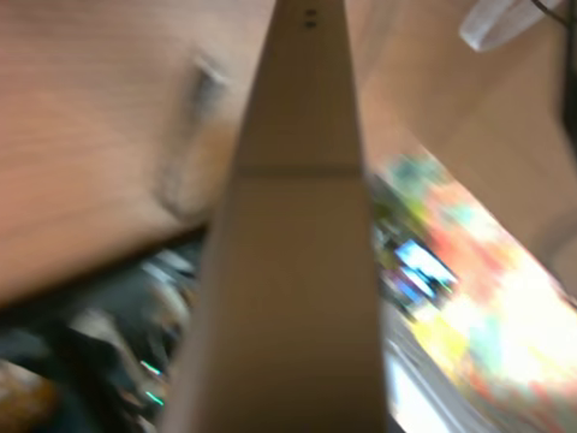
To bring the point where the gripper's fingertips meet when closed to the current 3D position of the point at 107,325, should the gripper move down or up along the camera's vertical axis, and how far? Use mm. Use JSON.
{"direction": "down", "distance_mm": 61}

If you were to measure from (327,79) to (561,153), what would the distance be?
80.6cm

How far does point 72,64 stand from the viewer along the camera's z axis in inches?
6.28

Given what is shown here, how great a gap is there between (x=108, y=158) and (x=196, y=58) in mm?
73

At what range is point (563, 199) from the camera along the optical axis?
28.10 inches

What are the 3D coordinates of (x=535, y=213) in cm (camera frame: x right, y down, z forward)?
(50.4, -0.6, 75.5)

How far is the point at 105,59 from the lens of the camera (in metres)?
0.166

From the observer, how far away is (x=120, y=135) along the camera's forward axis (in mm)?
210

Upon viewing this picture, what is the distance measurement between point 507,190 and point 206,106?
29.23 inches

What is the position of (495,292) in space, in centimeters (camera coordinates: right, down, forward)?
(132.8, 48.9, 239.0)

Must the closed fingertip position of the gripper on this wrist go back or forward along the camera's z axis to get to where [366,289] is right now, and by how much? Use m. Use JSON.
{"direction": "back", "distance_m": 0.050}

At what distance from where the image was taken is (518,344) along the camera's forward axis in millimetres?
2408

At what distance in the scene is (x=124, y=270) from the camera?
335 mm

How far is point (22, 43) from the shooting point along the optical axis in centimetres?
14.2

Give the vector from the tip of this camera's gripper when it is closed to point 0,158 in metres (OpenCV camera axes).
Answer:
(-0.130, -0.059, 0.082)

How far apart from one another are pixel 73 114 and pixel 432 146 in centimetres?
74.5

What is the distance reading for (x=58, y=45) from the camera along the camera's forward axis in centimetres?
15.0

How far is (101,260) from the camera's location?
31.3cm

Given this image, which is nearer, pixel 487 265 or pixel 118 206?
pixel 118 206

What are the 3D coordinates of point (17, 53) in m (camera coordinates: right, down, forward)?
(-0.095, -0.058, 0.144)

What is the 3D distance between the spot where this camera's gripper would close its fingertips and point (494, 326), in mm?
2823

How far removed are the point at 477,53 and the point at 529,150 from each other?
1.178 feet

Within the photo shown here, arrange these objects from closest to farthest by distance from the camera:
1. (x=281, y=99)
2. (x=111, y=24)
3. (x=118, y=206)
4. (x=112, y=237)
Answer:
1. (x=281, y=99)
2. (x=111, y=24)
3. (x=118, y=206)
4. (x=112, y=237)

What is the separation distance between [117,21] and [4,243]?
0.146 m

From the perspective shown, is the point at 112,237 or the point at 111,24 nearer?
the point at 111,24

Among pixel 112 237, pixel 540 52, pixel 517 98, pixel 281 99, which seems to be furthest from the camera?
pixel 517 98

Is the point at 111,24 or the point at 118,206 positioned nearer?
the point at 111,24
